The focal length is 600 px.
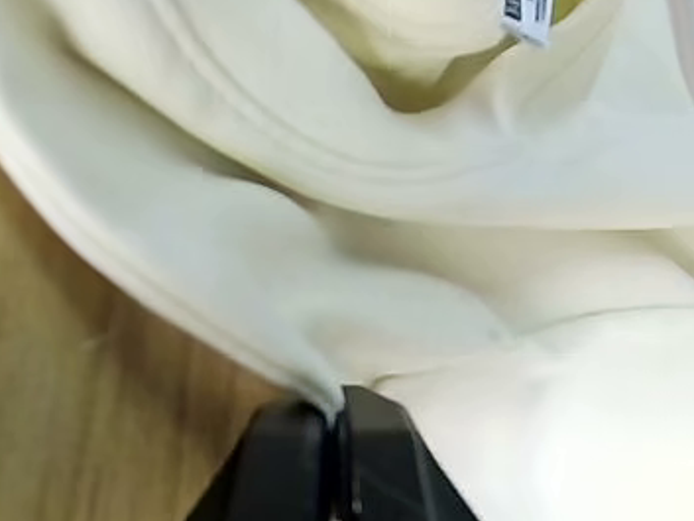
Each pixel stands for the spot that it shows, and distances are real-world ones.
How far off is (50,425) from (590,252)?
133 millimetres

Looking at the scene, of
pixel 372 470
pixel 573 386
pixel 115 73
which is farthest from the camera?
pixel 573 386

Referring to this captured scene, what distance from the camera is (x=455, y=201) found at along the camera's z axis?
133 millimetres

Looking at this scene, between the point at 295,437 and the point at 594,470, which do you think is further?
the point at 594,470

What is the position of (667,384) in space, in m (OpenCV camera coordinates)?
(0.082, 0.033, 0.162)

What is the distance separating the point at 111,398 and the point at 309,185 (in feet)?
0.17

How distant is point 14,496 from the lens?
0.07m

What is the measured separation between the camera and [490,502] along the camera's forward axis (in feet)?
0.46

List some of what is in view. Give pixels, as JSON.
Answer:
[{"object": "T-shirt", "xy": [462, 248]}]

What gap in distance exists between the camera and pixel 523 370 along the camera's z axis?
0.15 m

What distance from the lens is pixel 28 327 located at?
83 mm

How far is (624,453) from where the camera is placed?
0.16 meters

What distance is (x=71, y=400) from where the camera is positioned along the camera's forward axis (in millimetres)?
85

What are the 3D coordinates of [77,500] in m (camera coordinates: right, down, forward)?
(-0.040, 0.036, 0.081)

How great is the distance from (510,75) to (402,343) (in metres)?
0.07

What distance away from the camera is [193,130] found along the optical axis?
0.330 feet
